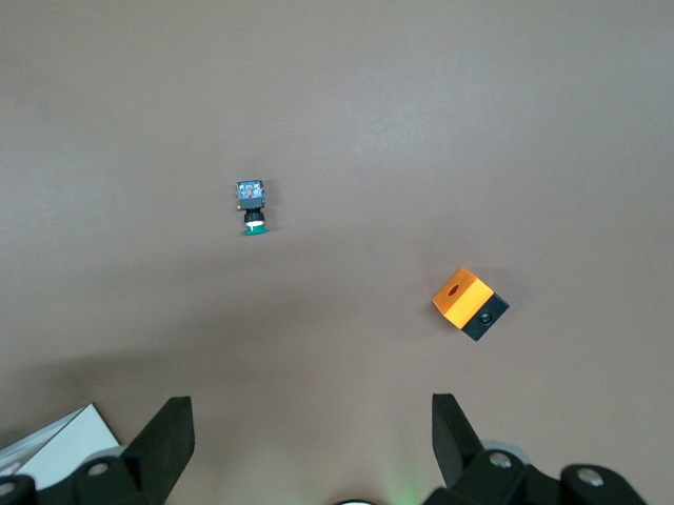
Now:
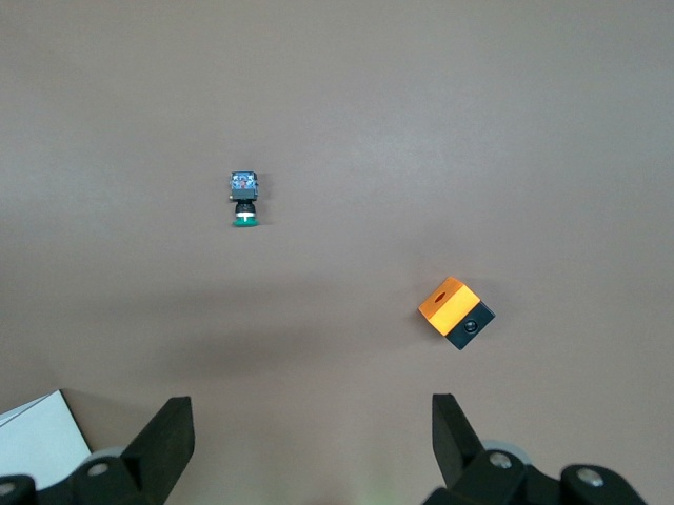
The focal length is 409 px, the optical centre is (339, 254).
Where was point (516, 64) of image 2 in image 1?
[519, 46]
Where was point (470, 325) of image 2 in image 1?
[485, 317]
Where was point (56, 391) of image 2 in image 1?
[89, 405]
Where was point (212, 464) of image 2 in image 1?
[243, 460]
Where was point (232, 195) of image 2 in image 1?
[239, 205]
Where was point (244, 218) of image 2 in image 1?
[254, 227]
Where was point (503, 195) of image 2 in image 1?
[512, 182]
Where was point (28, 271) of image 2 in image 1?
[48, 294]
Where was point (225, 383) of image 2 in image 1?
[249, 385]
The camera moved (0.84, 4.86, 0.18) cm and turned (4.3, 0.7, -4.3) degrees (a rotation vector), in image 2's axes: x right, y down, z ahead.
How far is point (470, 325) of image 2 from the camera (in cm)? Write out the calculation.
Same point in image 1: (485, 317)
Lens distortion: small
Without the rotation = (485, 317) rotated by (-4.3, -0.7, 4.3) degrees = (475, 359)
Disparity in y = 359 - 325 = 34 px
Pixels from centre = 359 - 254 = 105 px
Depth = (focal length * move down - pixels from centre * move ahead) / disparity = (409 * 4.86 - 105 * 0.18) / 34 = (1987.74 - 18.9) / 34 = 1968.84 / 34 = 57.9 cm
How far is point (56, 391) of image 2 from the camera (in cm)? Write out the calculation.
Same point in image 1: (89, 405)
Lens distortion: small
Without the rotation = (89, 405) rotated by (-4.3, -0.7, 4.3) degrees = (62, 422)
Disparity in y = 422 - 391 = 31 px
Pixels from centre = 422 - 254 = 168 px
Depth = (focal length * move down - pixels from centre * move ahead) / disparity = (409 * 4.86 - 168 * 0.18) / 31 = (1987.74 - 30.24) / 31 = 1957.5 / 31 = 63.1 cm
